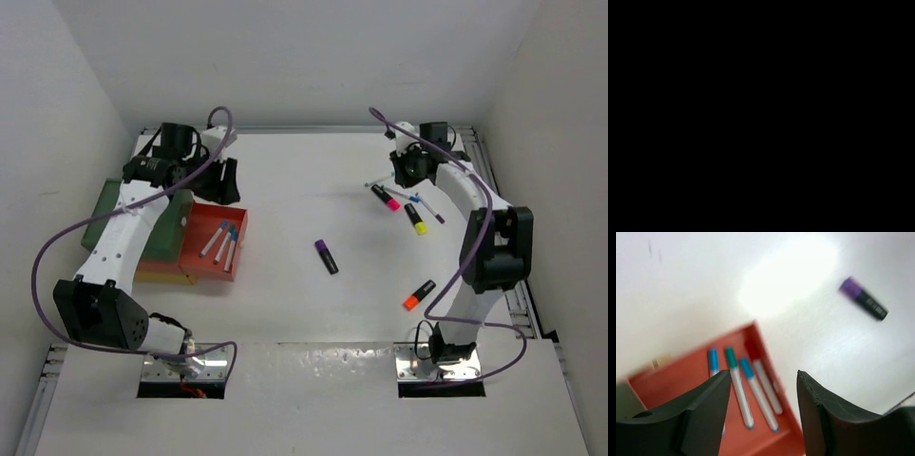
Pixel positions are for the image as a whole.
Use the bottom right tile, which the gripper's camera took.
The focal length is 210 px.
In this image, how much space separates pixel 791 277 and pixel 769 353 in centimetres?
13.8

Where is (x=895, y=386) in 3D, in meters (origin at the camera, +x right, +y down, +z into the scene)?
(0.269, 0.087, 0.429)

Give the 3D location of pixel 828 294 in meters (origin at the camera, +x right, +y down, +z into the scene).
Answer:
(0.115, -0.090, 0.384)

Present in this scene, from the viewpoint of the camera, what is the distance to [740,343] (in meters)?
0.294

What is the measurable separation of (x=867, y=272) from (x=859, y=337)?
12.2cm

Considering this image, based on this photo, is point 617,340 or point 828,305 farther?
point 828,305

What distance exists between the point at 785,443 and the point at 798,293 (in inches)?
9.64

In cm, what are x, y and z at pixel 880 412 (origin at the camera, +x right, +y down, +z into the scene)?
(23.8, 14.2, 43.0)

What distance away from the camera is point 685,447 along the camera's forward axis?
2.97 inches

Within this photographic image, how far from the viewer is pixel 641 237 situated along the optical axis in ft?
1.067

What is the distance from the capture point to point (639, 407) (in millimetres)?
207

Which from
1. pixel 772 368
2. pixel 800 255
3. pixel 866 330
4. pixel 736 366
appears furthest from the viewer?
pixel 866 330

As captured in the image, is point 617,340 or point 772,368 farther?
point 617,340

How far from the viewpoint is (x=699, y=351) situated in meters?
0.283

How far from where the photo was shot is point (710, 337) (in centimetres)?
35.8

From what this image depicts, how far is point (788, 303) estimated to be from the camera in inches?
14.71

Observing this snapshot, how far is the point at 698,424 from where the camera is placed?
8.9 cm

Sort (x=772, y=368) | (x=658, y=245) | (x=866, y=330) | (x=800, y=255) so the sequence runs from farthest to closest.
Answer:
(x=866, y=330)
(x=800, y=255)
(x=658, y=245)
(x=772, y=368)

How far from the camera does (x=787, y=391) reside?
39.1 cm

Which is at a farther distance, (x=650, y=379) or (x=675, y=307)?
(x=675, y=307)

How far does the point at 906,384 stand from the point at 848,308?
0.211 meters

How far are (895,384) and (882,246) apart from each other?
27.1 centimetres

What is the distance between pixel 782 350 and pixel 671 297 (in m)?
0.202
